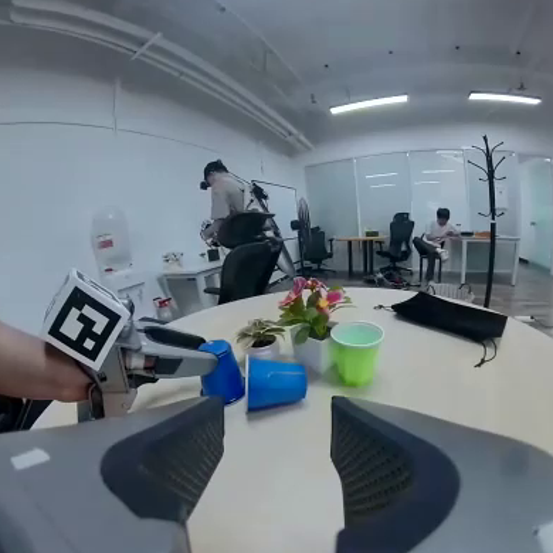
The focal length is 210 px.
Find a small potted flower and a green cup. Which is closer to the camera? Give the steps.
Small potted flower: at (258, 336), depth ≈ 34.2 cm
Green cup: at (359, 349), depth ≈ 25.5 cm
Comparison: 25.5 < 34.2
Closer to the camera: green cup
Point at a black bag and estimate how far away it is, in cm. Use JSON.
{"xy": [460, 319], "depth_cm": 38.1}
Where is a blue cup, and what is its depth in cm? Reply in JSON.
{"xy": [274, 382], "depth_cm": 24.7}
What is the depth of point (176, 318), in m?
1.95
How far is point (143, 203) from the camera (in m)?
1.73
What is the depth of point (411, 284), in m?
3.09
